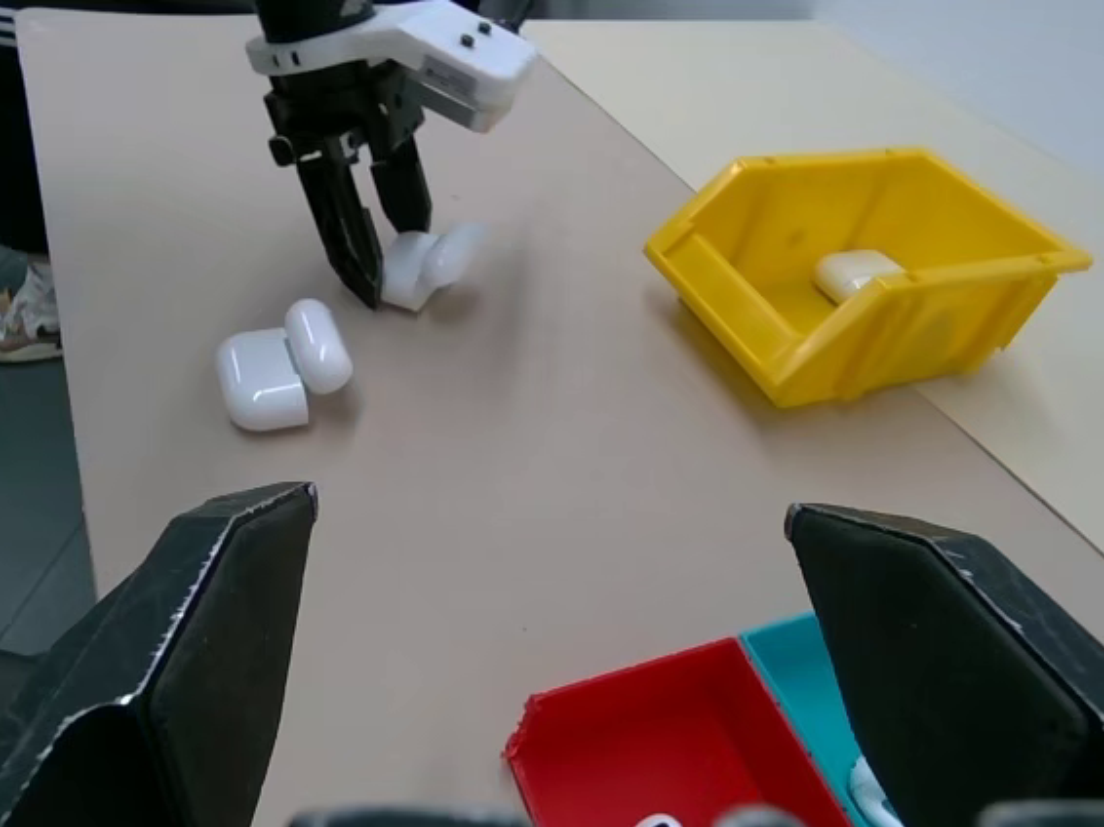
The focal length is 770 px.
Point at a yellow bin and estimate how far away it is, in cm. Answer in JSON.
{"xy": [859, 340], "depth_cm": 34.5}
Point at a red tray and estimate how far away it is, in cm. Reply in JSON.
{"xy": [681, 736], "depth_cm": 24.0}
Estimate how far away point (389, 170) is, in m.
0.372
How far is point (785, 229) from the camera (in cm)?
42.3
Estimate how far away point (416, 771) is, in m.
0.221
